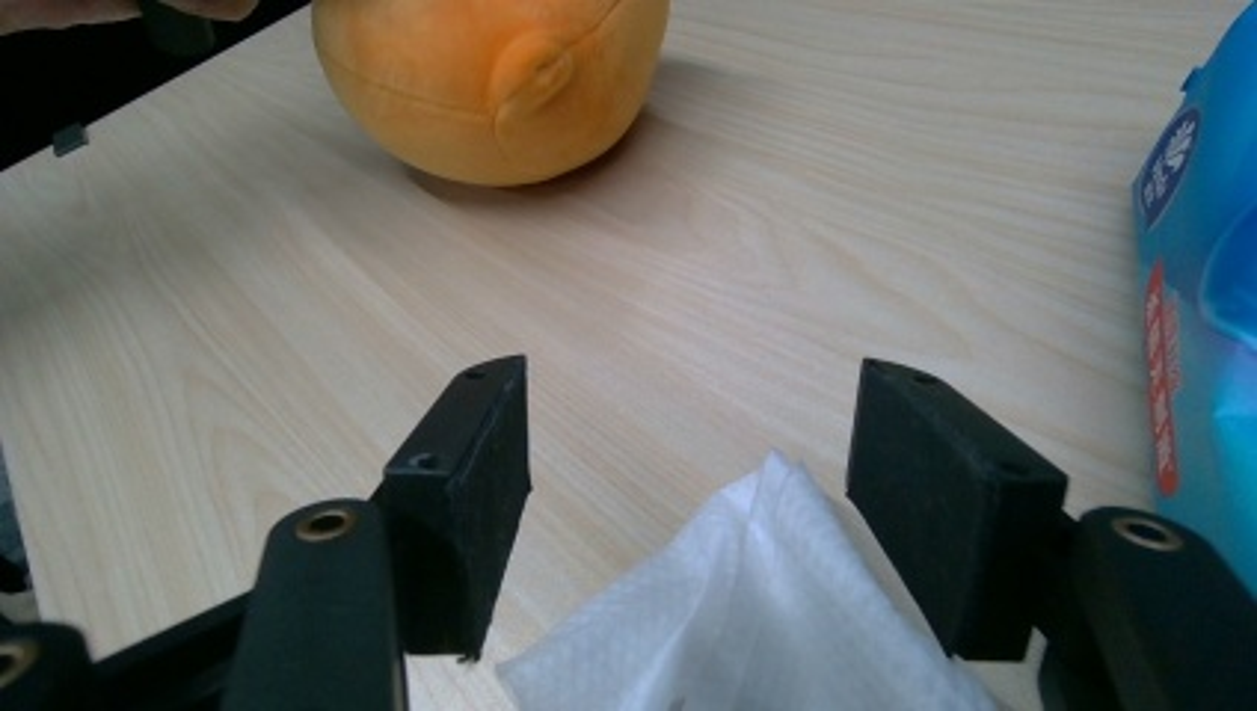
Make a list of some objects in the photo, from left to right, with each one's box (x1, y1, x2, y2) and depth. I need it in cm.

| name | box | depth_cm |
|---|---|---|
| orange plush toy | [311, 0, 670, 187] | 21.7 |
| white tissue | [498, 453, 993, 711] | 13.0 |
| blue plastic package | [1132, 3, 1257, 595] | 13.8 |

